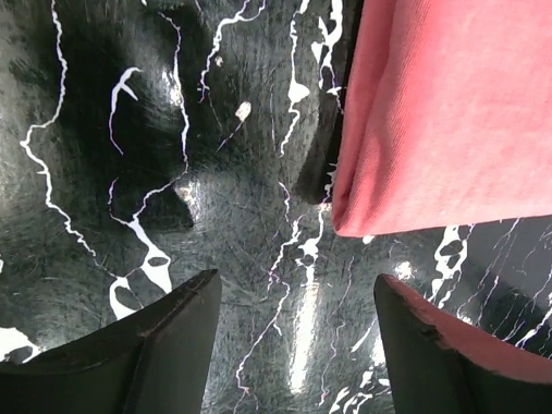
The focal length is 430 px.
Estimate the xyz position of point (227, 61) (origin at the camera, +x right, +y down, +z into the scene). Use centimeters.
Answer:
(-1.6, -4.7, 14.0)

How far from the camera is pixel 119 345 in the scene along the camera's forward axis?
8.3cm

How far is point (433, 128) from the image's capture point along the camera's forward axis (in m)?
0.150

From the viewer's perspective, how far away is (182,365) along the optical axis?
10.5 centimetres

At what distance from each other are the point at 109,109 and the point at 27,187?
3.5 centimetres

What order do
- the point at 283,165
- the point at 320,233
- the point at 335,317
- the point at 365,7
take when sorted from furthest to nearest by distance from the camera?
the point at 335,317, the point at 320,233, the point at 283,165, the point at 365,7

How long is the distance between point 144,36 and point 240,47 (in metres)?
0.029

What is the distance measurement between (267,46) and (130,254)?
88 millimetres

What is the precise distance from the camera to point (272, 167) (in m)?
0.164

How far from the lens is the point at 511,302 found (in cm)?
28.7

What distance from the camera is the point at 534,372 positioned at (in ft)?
0.203

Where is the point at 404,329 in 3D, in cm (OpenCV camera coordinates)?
(3.4, 3.2, 10.8)

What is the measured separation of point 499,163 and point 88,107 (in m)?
0.154

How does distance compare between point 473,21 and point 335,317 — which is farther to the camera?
point 335,317

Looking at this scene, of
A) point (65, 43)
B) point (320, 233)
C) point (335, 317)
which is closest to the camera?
point (65, 43)

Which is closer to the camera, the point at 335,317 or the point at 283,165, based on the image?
the point at 283,165

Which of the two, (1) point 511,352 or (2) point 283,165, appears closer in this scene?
(1) point 511,352

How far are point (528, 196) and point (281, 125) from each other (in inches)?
4.72

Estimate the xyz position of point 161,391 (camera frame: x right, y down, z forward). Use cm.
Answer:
(-2.5, 4.0, 9.1)

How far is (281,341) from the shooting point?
214 mm

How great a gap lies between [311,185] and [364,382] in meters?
0.155

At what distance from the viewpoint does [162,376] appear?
0.092 metres

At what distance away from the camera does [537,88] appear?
0.164 meters
